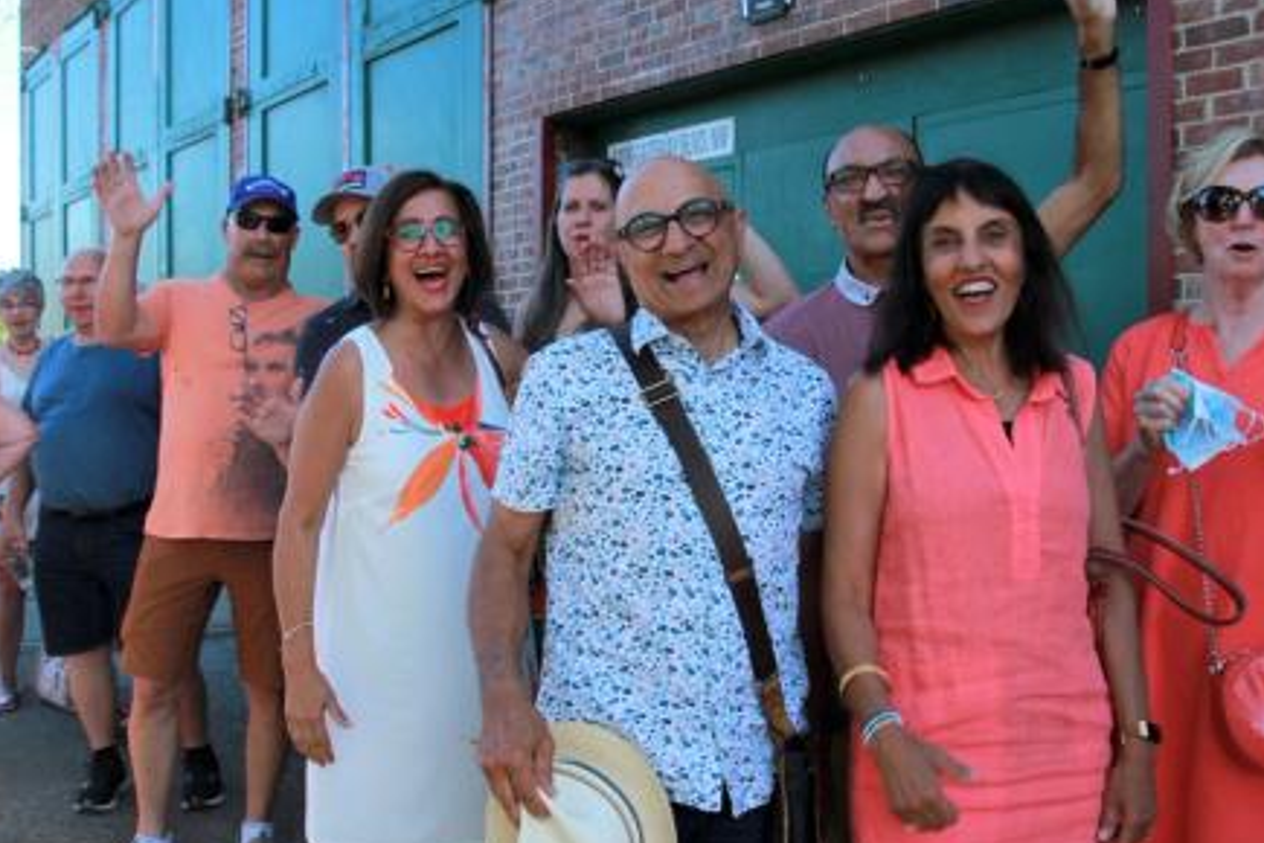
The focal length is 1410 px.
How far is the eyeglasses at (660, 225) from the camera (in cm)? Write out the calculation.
Endpoints: (617, 239), (734, 208)
True size ≈ 19.7 cm
Size in the image = sqrt((734 - 617)^2 + (239 - 208)^2) = 121 px
Depth = focal length * true size / size in the image = 1410 * 19.7 / 121 = 229.6 cm
